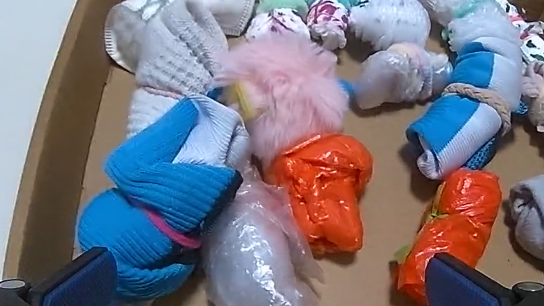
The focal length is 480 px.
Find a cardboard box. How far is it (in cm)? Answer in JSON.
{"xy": [81, 121], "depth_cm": 23.2}
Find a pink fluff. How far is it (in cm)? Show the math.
Position in the image: (288, 78)
Edge pixels: (260, 36), (308, 137)
Apparent size = √((308 - 260)² + (137 - 36)²) = 112 px
Real size ≈ 5.3 cm
Distance from the camera = focal length · real size / apparent size = 480 · 5.3 / 112 = 22.7 cm
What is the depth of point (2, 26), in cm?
29.7
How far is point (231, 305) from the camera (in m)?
0.182
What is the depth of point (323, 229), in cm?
20.4
